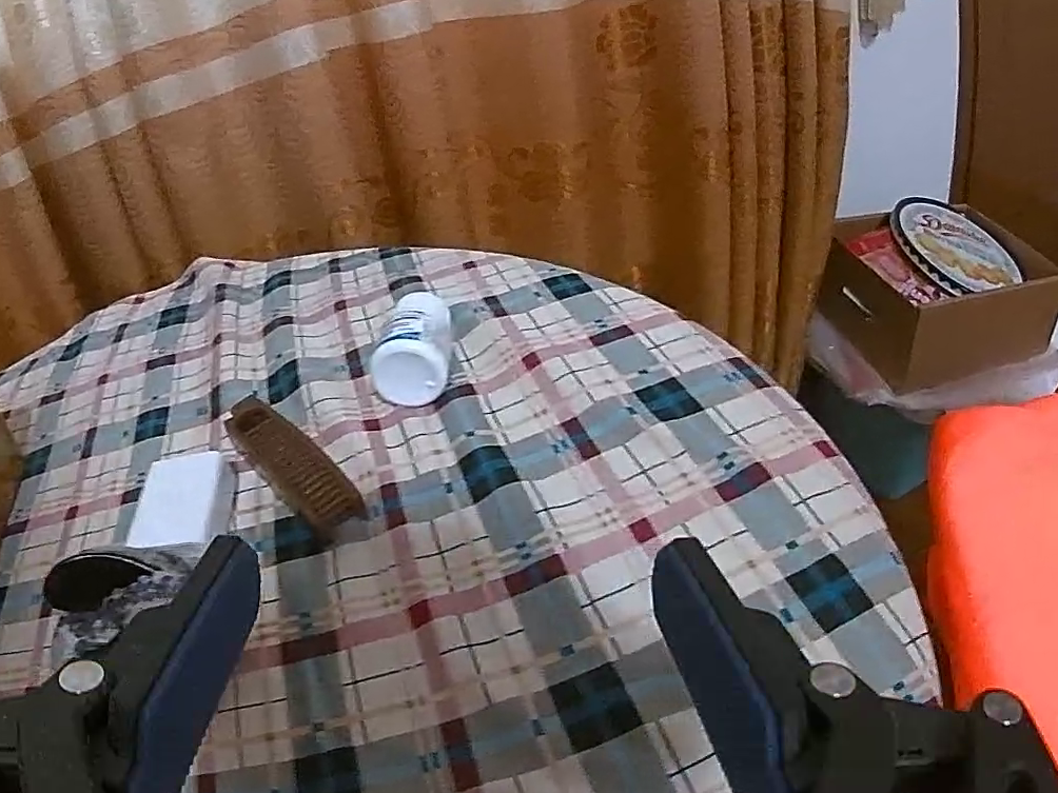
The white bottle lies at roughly 28.4 cm from the camera.
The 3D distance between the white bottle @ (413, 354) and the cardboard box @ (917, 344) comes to 72.4 cm.
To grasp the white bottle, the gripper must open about 3.3 cm.
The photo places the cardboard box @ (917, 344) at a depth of 67.3 cm.
